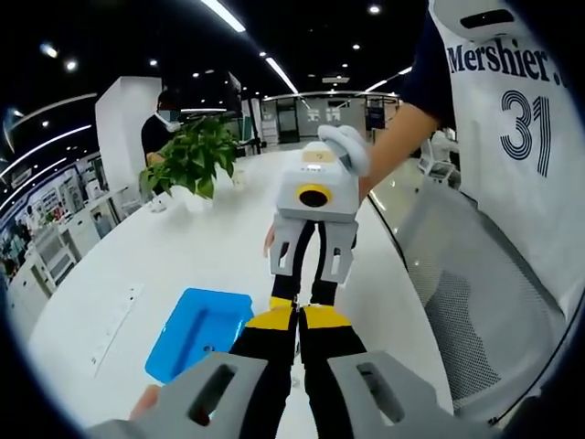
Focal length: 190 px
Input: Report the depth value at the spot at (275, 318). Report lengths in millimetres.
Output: It's 95 millimetres away.
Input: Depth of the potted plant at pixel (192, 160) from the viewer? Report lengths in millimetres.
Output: Somewhere near 515 millimetres.
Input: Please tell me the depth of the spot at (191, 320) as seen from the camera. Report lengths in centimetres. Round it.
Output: The depth is 25 centimetres.
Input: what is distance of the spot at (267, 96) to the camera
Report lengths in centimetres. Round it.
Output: Looks like 486 centimetres.
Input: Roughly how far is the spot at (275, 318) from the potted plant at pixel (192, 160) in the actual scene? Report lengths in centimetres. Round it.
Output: ~57 centimetres
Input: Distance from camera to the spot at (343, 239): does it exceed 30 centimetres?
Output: no
